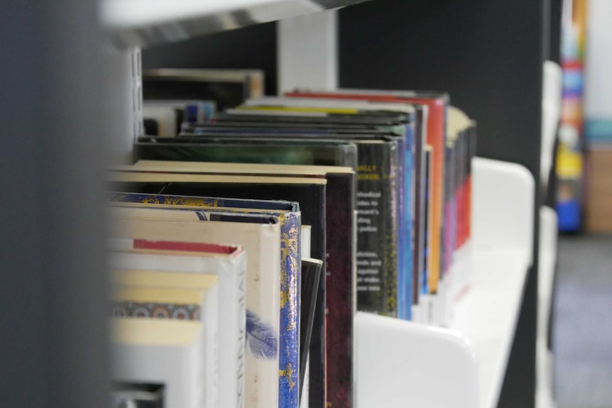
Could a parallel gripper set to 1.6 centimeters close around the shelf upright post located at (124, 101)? no
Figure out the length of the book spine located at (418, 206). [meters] ~0.254 meters
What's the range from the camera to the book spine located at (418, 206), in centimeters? ~170.2 centimeters
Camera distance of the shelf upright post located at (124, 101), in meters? ~1.451 meters
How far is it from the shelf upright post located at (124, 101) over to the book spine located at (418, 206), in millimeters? ~445 millimeters
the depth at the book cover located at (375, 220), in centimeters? ~152.2 centimeters
